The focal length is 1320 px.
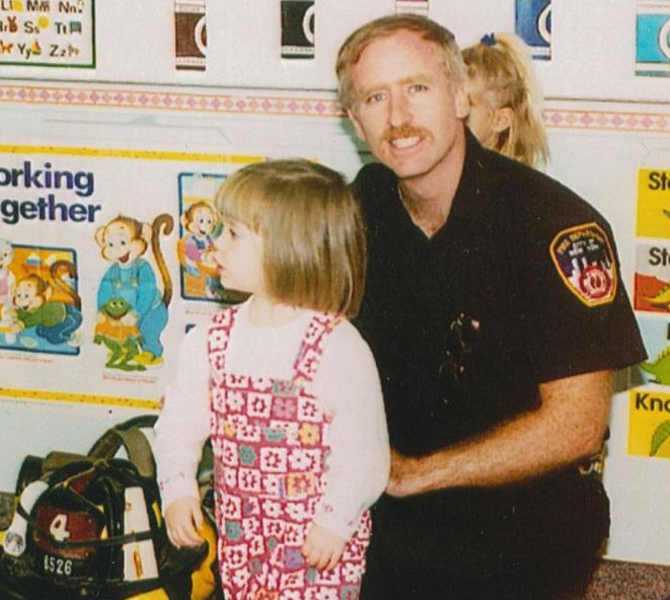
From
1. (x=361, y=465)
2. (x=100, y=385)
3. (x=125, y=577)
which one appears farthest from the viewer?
(x=100, y=385)

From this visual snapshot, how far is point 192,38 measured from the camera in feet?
6.58

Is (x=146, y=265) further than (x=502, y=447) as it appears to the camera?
Yes

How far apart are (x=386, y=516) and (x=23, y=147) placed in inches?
34.6

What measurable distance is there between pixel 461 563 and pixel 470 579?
0.03m

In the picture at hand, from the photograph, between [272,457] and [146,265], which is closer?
[272,457]

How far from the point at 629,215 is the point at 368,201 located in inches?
16.7

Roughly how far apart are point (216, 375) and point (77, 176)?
2.26 feet

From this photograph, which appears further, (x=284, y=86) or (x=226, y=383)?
(x=284, y=86)

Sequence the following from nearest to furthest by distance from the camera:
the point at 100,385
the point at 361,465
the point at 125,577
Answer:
the point at 361,465, the point at 125,577, the point at 100,385

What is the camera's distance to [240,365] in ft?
5.17

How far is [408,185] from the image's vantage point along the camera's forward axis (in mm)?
1745

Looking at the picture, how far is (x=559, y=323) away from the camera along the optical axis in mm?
1668

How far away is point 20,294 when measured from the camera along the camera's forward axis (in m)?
2.26

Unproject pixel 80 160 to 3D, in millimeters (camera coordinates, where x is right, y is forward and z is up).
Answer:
(-411, 2131, 225)

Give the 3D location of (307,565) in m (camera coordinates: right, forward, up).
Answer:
(-0.03, 1.58, -0.32)

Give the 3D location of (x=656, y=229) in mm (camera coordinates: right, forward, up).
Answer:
(478, 1948, 105)

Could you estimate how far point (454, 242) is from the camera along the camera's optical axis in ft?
5.70

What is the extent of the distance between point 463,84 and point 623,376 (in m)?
0.61

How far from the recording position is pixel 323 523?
5.08 ft

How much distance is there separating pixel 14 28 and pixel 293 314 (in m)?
0.83

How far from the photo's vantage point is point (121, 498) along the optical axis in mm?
1901

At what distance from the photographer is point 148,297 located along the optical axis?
84.9 inches
